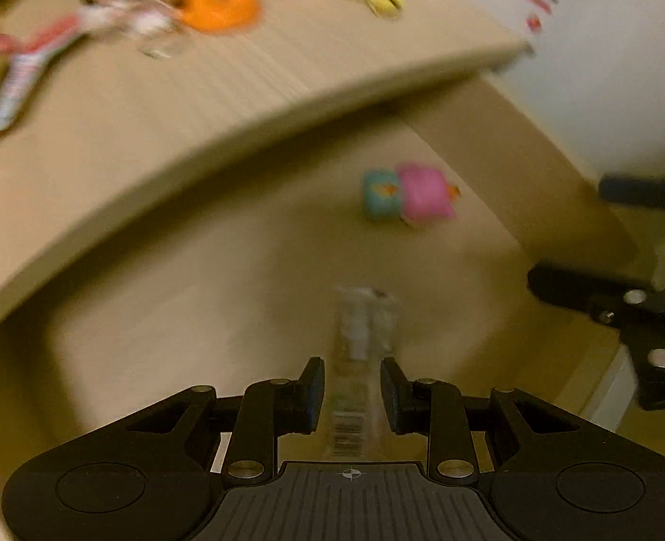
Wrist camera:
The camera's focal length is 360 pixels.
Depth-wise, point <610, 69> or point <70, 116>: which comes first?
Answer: point <70, 116>
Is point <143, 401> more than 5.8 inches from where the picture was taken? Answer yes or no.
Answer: yes
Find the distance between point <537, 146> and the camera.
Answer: 9 inches
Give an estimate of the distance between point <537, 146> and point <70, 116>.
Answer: 12 inches
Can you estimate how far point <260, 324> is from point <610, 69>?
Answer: 12 inches
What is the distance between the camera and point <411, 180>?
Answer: 10 inches
